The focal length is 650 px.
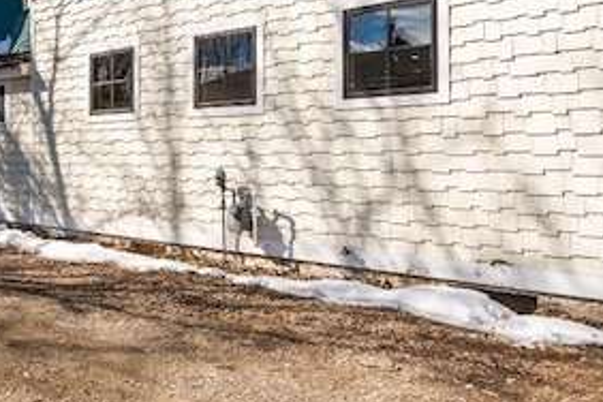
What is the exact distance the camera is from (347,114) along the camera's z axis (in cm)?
680

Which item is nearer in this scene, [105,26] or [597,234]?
[597,234]

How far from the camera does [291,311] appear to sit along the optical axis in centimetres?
589

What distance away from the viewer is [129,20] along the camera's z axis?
8.42 metres

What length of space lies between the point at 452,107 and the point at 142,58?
13.5 feet

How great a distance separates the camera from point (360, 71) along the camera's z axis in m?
6.74

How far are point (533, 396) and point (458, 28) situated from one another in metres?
3.37

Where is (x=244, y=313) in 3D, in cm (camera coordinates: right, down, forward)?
(-52, 97, 574)

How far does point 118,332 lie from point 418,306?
2.64 m

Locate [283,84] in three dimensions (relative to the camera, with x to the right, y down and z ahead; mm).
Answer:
(-228, -1298, 7197)

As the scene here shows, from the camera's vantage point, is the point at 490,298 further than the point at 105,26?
No

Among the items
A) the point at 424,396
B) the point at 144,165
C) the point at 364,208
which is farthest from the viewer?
the point at 144,165

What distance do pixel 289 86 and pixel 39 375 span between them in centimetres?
430

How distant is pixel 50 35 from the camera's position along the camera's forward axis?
9.32 metres

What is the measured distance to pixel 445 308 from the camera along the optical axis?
5.95 m

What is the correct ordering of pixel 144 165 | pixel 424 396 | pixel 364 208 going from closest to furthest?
1. pixel 424 396
2. pixel 364 208
3. pixel 144 165

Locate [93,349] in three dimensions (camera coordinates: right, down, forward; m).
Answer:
(-1.48, 1.06, 4.46)

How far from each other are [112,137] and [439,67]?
178 inches

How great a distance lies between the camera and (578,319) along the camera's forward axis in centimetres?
590

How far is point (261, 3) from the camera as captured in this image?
732cm

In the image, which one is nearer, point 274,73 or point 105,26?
point 274,73

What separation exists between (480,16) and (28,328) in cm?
471

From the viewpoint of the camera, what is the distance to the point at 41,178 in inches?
375
